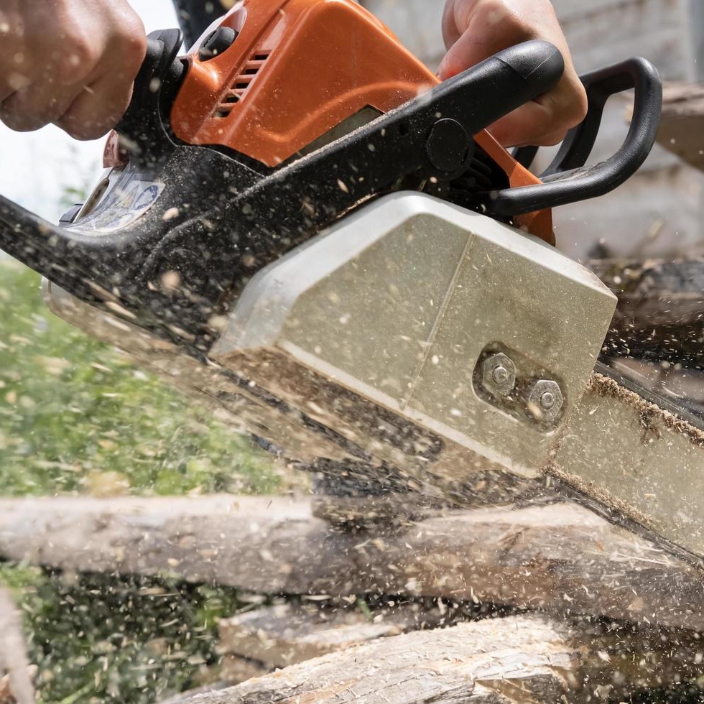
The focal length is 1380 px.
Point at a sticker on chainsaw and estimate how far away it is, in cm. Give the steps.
Pixel: (121, 205)
Edge pixels: (75, 229), (162, 182)
Apparent size = sqrt((162 - 75)**2 + (229 - 182)**2) = 99 px
Real size ~ 6.3 cm
Distance from the camera = focal length * real size / apparent size = 1380 * 6.3 / 99 = 87.8 cm
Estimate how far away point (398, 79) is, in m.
0.902
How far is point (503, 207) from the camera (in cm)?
91.5
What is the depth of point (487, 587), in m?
1.184
